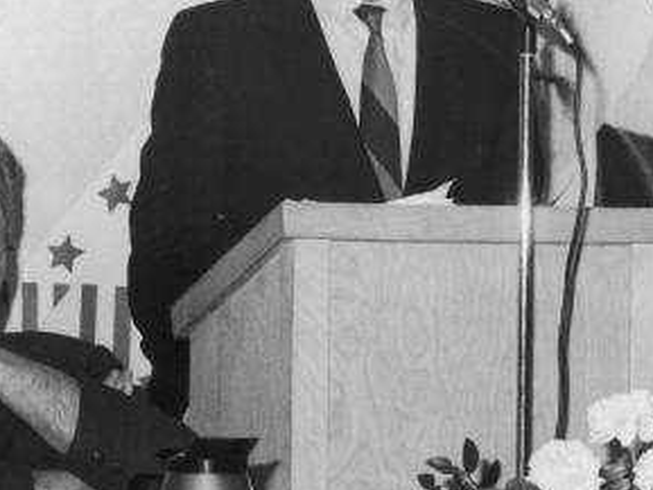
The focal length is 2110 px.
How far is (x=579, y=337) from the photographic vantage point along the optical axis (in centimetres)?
276

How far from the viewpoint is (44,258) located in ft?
14.6

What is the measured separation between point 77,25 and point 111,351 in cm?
70

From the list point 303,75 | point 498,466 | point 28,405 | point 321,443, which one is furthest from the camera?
point 303,75

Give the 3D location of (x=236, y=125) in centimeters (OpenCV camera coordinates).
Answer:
(-20, -26, 461)

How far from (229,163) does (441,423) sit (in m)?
1.97

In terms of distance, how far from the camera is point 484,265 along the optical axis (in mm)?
2744

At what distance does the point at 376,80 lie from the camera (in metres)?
4.69

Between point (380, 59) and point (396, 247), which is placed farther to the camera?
point (380, 59)

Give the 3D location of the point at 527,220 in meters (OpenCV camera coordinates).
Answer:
(0.25, -0.03, 2.67)

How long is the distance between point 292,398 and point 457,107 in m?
2.19

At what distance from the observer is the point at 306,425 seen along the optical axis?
2617 millimetres

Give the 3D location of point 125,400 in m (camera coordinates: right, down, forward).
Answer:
(-0.37, 0.29, 3.91)

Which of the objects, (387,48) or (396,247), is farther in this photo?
(387,48)

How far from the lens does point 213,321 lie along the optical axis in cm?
376

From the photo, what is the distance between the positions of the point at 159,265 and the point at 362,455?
75.9 inches

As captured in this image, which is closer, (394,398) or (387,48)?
(394,398)

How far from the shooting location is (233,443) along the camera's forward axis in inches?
81.1

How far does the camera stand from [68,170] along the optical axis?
4495mm

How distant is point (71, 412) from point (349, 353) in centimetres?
132

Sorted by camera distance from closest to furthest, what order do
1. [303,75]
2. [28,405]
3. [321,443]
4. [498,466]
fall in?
[498,466] < [321,443] < [28,405] < [303,75]

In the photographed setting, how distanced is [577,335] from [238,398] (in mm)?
703

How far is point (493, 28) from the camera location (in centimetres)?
476
